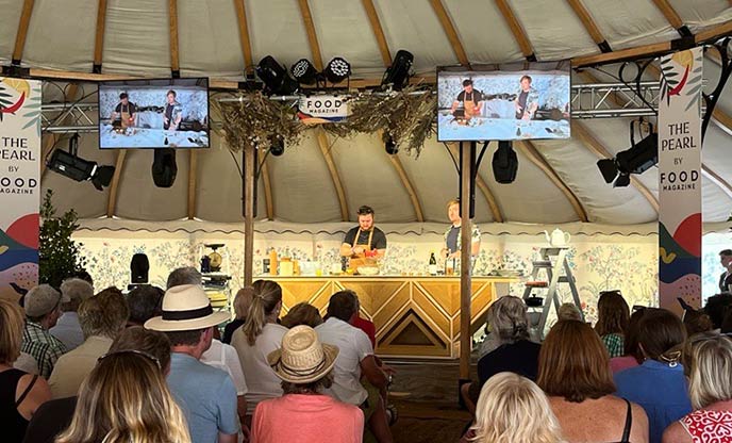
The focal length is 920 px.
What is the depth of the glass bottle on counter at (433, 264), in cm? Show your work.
Edge pixels: (431, 251), (432, 275)
True size ≈ 25.4 cm
Size in pixels = √((432 − 431)² + (275 − 251)²) = 24 px
Distance from the camera = focal length × true size / size in pixels = 920 × 25.4 / 24 = 973.7 cm
